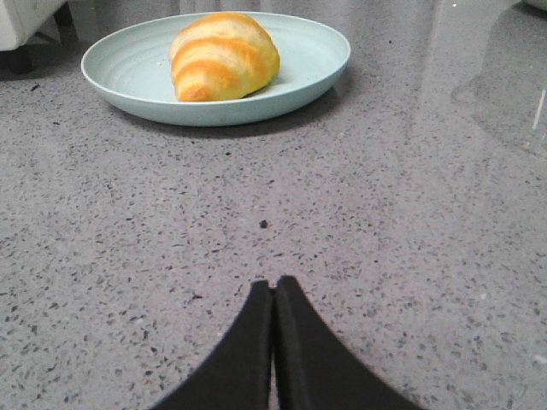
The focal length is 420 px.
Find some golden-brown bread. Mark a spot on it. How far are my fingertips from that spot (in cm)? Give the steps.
Where the fingertips would meet: at (279, 309), depth ≈ 11.7 cm
Golden-brown bread: at (224, 55), depth ≈ 28.7 cm
Forward = object depth - fingertip depth = 28.7 - 11.7 = 17.0 cm
Right of the fingertips ≈ -3.7 cm
Down from the fingertips ≈ -12.8 cm
Straight-line distance = √(forward² + right² + down²) = √(17.0² + (-3.7)² + (-12.8)²) = 21.6 cm
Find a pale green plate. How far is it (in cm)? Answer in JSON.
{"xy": [308, 73], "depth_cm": 34.4}
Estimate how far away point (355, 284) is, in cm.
17.2
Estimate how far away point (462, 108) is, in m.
0.29
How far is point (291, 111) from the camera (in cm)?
29.8
